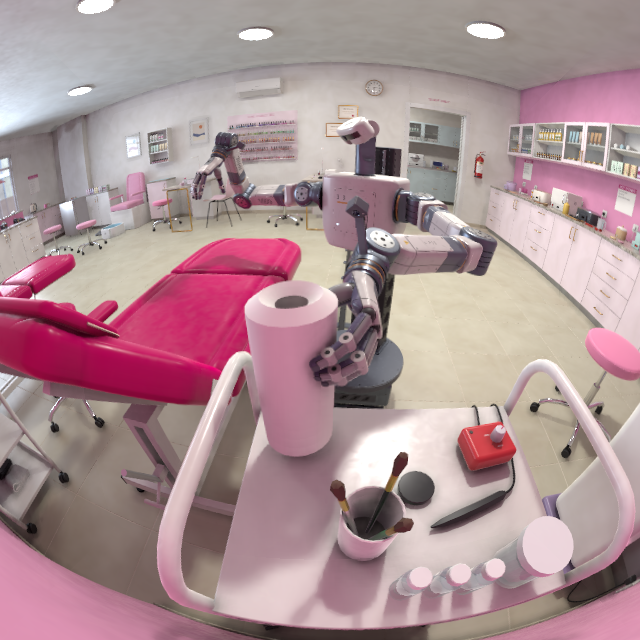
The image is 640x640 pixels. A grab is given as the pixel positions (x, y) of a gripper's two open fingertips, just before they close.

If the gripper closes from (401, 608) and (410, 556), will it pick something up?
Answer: No

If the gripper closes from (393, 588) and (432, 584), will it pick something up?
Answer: Yes

